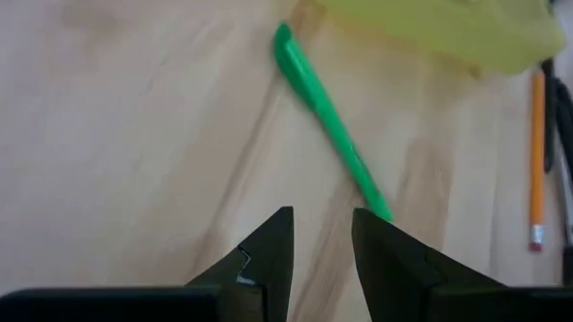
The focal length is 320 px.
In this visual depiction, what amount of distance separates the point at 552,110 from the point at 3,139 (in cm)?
40.8

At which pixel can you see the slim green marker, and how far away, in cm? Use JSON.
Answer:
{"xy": [334, 129], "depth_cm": 19.1}

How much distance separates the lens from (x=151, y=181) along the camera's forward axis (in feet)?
0.493

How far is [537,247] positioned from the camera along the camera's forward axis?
23.7 centimetres

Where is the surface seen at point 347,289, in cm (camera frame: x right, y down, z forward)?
(3.4, 7.1, 17.1)

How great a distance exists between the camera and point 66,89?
0.486 feet

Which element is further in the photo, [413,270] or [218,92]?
[218,92]

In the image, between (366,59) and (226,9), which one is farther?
(366,59)

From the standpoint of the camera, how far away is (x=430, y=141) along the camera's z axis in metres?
0.226

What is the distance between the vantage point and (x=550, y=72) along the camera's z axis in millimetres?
307

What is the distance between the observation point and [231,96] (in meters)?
0.178

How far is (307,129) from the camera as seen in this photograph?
0.624 feet

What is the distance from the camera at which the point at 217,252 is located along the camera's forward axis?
0.152 metres

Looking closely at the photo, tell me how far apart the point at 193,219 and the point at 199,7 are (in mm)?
124

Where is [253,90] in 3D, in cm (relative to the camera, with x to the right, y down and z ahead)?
(-1.9, -4.1, 18.4)

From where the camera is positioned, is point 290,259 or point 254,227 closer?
point 290,259

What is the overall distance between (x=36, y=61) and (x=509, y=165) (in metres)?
0.321

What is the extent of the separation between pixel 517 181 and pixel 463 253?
0.303 ft
